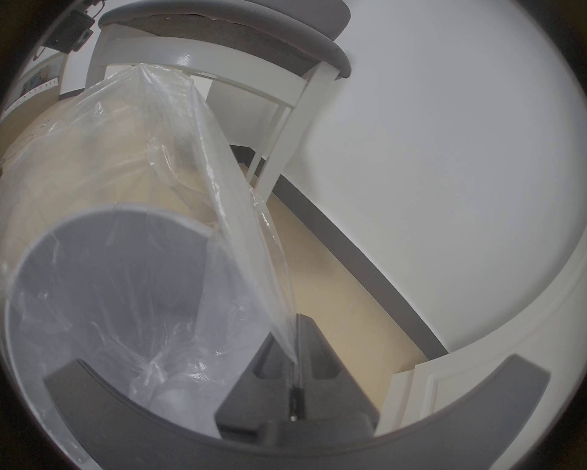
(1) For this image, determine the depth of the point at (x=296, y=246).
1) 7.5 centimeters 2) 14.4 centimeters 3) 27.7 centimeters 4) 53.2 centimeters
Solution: 4
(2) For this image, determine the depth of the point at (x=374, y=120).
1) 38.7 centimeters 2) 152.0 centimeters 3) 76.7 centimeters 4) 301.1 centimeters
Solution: 1
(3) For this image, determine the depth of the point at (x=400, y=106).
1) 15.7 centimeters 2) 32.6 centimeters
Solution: 2
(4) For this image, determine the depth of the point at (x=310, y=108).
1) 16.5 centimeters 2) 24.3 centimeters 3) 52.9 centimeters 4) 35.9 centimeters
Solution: 1
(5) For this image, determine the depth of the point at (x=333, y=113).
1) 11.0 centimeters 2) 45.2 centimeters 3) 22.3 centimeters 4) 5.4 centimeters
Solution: 2
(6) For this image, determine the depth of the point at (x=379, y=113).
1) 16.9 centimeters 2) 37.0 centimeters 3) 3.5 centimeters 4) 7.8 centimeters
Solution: 2
